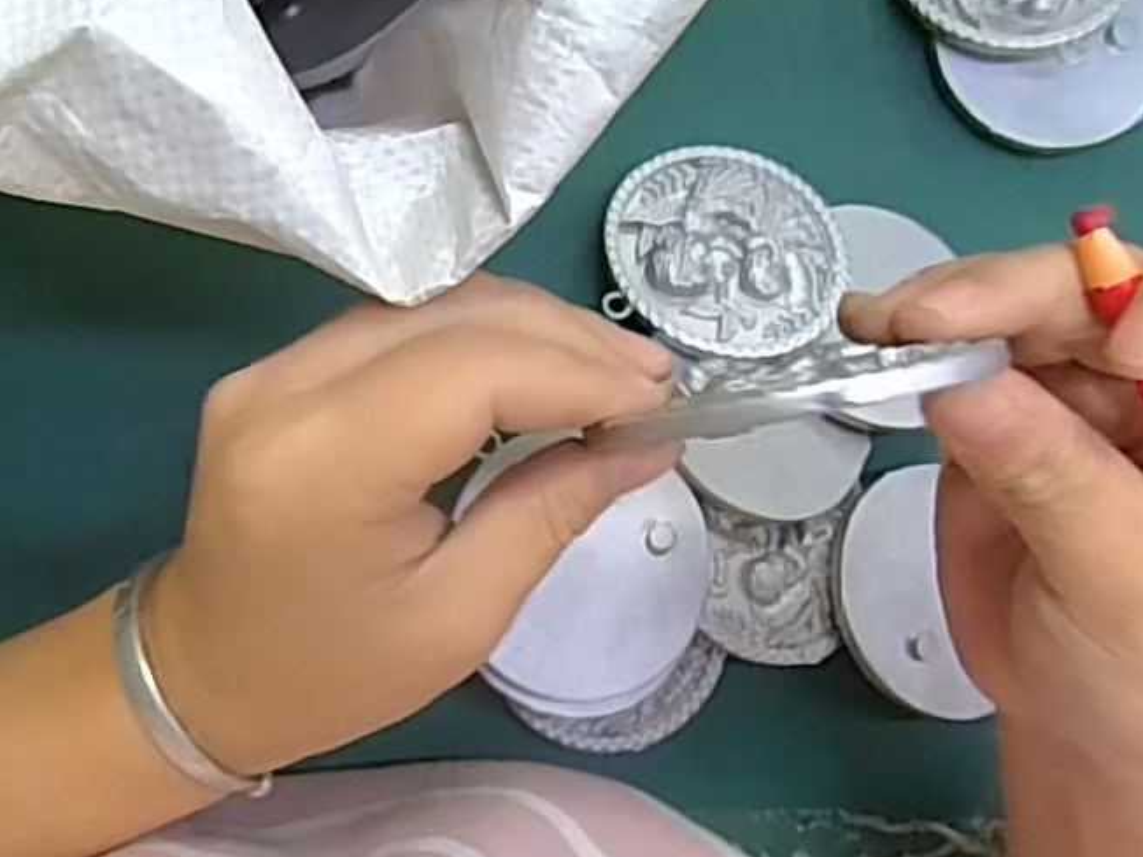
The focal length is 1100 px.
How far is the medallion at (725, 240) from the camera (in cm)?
33.4
